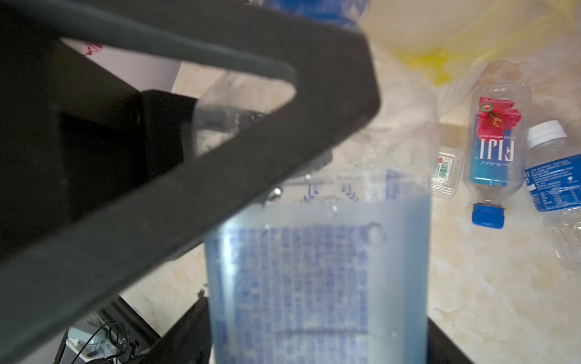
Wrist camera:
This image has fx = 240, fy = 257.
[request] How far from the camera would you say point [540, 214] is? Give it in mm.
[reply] about 279 millimeters
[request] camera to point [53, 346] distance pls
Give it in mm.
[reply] about 651 millimeters
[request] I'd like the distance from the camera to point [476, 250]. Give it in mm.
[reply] about 303 millimeters
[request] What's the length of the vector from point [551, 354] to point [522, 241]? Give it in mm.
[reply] about 112 millimeters
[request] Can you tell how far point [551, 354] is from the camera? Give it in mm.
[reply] about 262 millimeters
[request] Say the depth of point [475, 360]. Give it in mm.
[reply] about 290 millimeters
